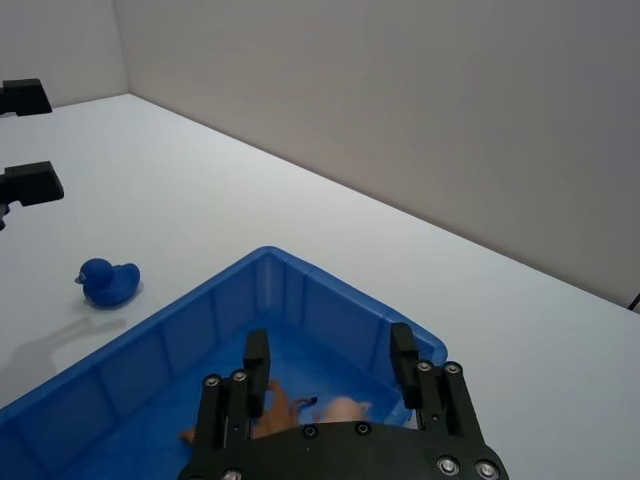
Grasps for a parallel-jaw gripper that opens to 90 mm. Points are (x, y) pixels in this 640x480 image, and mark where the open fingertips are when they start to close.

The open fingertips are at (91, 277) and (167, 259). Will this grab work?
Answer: No

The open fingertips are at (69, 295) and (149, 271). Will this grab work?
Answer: Yes

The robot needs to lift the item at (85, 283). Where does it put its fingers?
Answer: [[71, 300], [148, 270]]

